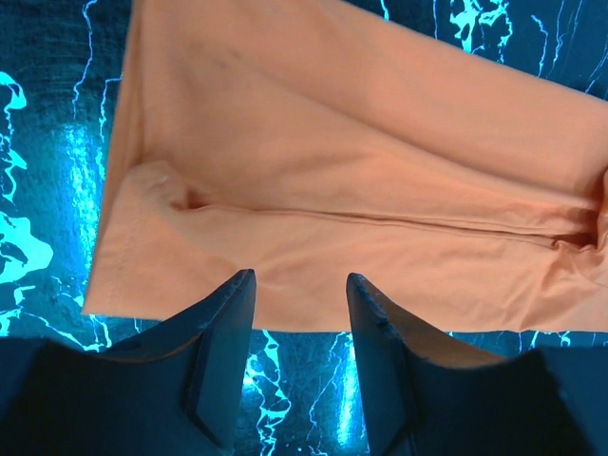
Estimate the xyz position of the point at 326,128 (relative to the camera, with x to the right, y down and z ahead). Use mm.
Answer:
(12, -61, 219)

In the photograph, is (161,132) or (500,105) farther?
(500,105)

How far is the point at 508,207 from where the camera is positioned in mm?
292

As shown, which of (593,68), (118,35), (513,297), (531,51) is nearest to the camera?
(118,35)

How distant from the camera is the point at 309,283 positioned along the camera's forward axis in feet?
0.841

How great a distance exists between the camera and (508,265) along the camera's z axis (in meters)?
0.317

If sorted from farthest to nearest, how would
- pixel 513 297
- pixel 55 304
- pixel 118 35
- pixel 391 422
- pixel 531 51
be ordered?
1. pixel 513 297
2. pixel 531 51
3. pixel 55 304
4. pixel 118 35
5. pixel 391 422

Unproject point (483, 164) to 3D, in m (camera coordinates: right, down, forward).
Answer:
(0.130, -0.049, 0.269)

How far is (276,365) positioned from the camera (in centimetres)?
28.0

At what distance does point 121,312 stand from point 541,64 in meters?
0.324

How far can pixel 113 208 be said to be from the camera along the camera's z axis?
0.631ft

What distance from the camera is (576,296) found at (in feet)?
1.155

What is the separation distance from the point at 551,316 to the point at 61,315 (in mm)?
408

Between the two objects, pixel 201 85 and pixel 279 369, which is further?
pixel 279 369

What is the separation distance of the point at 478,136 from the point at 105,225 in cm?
24.5

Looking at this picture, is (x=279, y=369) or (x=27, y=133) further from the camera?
(x=279, y=369)

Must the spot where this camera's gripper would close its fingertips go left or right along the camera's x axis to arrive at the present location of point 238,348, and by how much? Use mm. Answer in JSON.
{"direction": "left", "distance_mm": 19}

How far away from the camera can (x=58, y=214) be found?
192 millimetres

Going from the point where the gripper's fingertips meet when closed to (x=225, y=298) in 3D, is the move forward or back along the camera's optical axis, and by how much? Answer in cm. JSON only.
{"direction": "back", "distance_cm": 4.2}

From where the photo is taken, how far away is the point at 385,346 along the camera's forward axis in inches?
3.38

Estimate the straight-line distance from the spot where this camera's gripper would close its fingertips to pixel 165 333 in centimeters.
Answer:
7.4

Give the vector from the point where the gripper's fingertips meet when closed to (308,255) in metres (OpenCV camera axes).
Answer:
(0.004, -0.004, 0.097)

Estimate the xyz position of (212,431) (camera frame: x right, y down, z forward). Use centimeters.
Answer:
(-2.2, 4.7, 8.6)

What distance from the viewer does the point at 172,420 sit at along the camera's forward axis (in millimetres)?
62

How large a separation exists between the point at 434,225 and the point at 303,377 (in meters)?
0.156

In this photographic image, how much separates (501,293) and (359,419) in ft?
0.564
